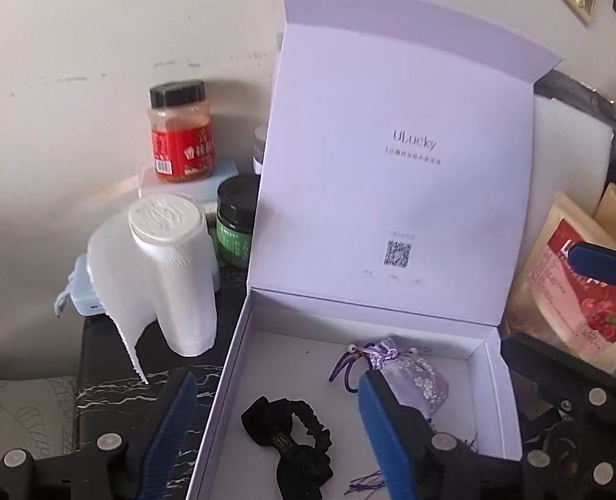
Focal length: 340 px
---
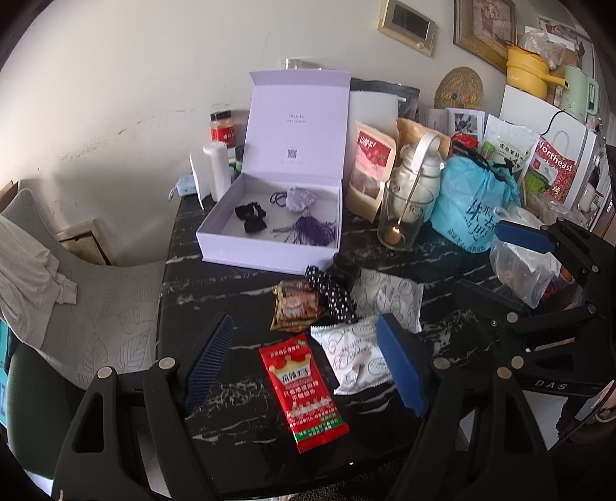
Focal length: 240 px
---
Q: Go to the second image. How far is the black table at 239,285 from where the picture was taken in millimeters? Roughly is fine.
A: approximately 353 millimetres
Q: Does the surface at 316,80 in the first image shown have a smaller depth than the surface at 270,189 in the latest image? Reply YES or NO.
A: YES
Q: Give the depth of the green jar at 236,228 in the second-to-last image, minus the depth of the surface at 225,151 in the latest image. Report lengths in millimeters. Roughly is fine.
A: -131 millimetres
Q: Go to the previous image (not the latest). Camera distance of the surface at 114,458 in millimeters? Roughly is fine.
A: approximately 59 millimetres
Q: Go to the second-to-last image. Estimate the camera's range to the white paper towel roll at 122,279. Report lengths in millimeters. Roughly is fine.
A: approximately 197 millimetres
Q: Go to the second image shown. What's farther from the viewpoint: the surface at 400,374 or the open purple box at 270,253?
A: the open purple box at 270,253
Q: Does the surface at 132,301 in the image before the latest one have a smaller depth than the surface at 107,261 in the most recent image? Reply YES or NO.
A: YES
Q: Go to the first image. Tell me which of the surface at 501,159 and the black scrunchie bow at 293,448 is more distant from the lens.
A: the surface at 501,159
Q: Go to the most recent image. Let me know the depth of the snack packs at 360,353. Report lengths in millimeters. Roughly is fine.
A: approximately 233 millimetres
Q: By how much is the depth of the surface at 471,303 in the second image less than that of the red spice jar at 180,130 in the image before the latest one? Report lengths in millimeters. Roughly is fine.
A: 210 millimetres
